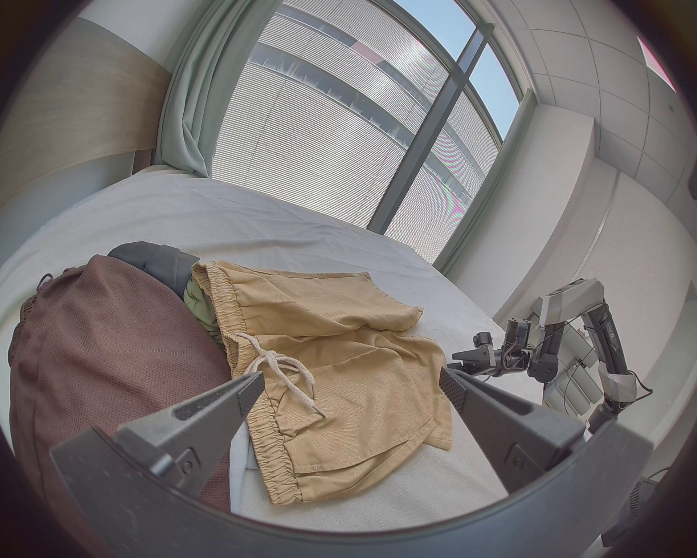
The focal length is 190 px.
[request] Where along the depth axis is the spot at pixel (379, 108), counting from the camera?
A. 1.02m B. 1.97m
[reply] A.
[request] Can you tell how far the spot at pixel (409, 319) is from the camera?
A. 0.42m B. 0.88m
[reply] A.
[request] From the camera, how far is the spot at pixel (335, 225)?
A. 1.04m B. 1.59m
[reply] A.
[request] The spot at pixel (442, 354) is how far from the camera?
A. 0.73m B. 0.38m C. 1.42m D. 0.19m
[reply] B.
[request] Let me know the depth of the spot at pixel (366, 412).
A. 0.22m B. 0.11m
[reply] A.
